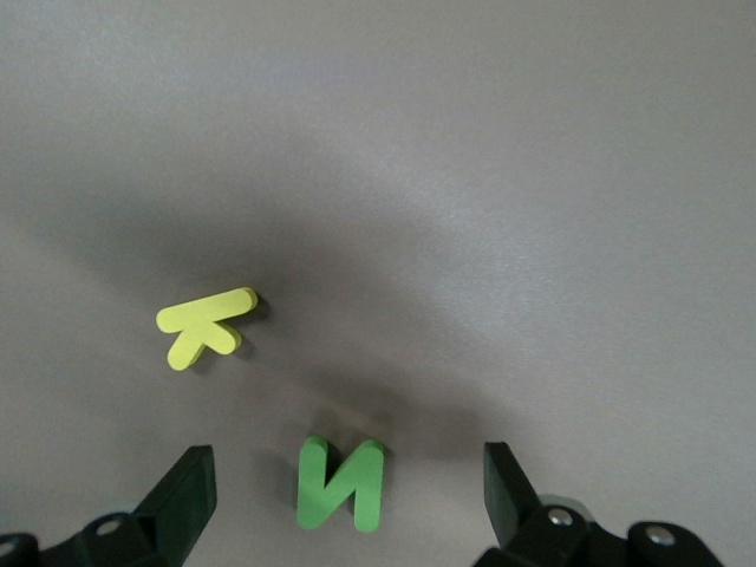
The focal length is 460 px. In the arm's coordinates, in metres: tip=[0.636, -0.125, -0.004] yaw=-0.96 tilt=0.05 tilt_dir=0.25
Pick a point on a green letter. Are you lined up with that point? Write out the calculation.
Green letter: pixel (360, 473)
Spot straight below the gripper: (350, 451)
Error right in the image ≈ 0.004 m
Error up in the image ≈ -0.004 m
Image right, in the arm's axes = (cos(yaw), sin(yaw)) = (cos(-0.96), sin(-0.96)) = (0.574, -0.819)
Image up, in the arm's axes = (-sin(yaw), cos(yaw)) = (0.819, 0.574)
Move = error right × image right + error up × image up = 0.004 × (0.574, -0.819) + (-0.004) × (0.819, 0.574) = (-0.001, -0.006) m
New position = tip + move = (0.636, -0.125) + (-0.001, -0.006) = (0.635, -0.131) m
Distance to move = √((-0.001)² + (-0.006)²) = 0.006 m
Lined up (within 0.02 m)? 0.006 < 0.02, so yes
